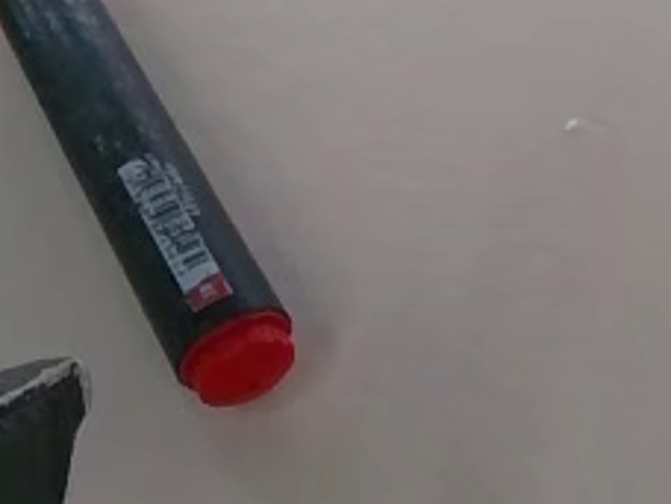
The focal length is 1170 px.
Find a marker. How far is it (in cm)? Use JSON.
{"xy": [216, 313], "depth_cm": 16.2}
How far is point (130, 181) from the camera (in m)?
0.176
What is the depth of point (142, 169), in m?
0.177
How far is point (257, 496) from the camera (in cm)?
15.7
